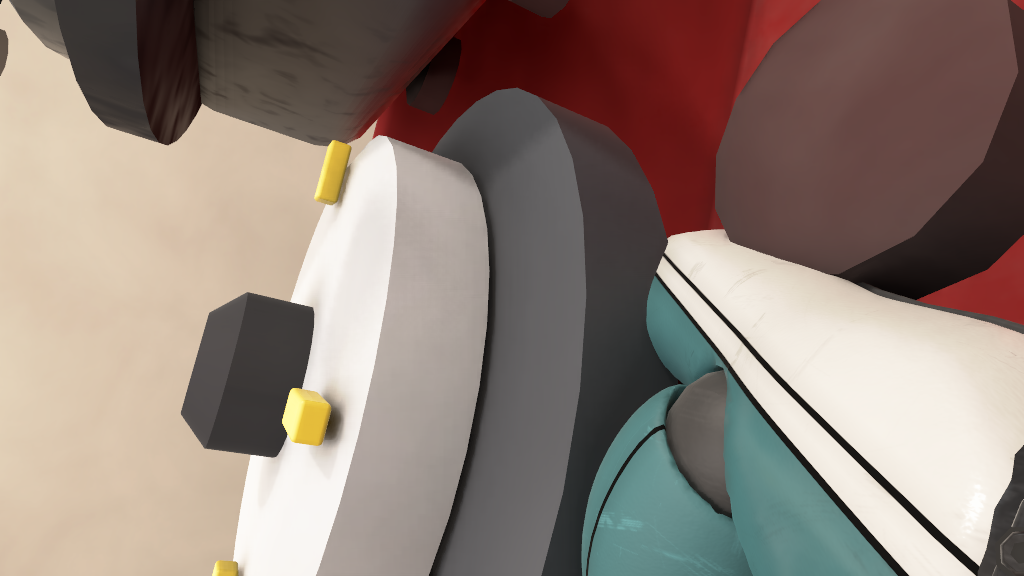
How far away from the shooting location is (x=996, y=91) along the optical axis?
8.2 cm

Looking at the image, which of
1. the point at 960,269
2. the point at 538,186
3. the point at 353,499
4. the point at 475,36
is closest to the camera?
the point at 960,269

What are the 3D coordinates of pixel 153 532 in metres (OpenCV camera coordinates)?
(-0.880, 0.600, 1.539)

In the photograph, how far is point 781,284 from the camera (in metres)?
0.093

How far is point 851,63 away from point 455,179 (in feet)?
0.294

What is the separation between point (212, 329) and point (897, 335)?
0.152 meters

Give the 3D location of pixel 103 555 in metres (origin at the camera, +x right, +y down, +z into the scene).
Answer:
(-0.973, 0.637, 1.495)

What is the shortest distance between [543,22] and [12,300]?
140.9 centimetres

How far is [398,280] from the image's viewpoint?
12.6 cm

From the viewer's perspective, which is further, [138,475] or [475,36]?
[138,475]

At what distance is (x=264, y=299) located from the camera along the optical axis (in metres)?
0.173

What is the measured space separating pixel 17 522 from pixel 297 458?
5.724ft

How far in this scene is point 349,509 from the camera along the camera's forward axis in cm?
11.6

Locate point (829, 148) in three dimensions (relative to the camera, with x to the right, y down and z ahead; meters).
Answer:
(0.050, -0.022, 0.099)

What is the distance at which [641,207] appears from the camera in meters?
0.136

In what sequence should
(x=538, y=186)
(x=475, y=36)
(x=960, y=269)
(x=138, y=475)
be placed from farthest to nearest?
(x=138, y=475)
(x=475, y=36)
(x=538, y=186)
(x=960, y=269)

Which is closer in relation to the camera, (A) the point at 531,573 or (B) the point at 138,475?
(A) the point at 531,573

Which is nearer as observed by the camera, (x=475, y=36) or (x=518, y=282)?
(x=518, y=282)

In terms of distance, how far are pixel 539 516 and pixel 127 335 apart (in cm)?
169.5

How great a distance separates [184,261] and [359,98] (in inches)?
54.10

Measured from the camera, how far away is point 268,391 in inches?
6.26

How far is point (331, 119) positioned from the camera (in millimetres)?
454

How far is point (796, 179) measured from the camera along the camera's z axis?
0.340 ft
